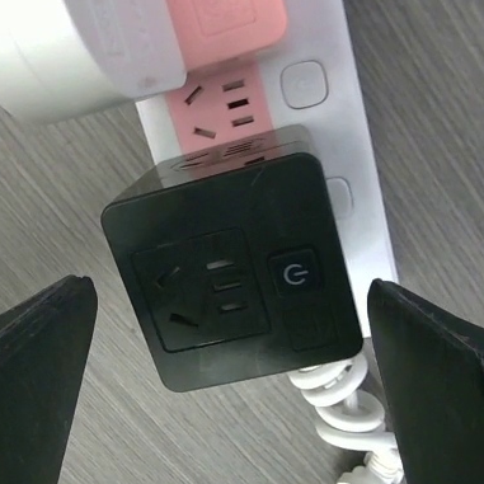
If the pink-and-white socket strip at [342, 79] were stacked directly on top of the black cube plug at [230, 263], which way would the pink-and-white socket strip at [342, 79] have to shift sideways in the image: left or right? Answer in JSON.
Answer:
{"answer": "left"}
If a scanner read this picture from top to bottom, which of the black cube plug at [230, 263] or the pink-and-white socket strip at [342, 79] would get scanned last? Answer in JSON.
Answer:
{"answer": "the black cube plug"}
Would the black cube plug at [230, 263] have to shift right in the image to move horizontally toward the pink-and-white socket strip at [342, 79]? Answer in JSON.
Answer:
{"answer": "yes"}
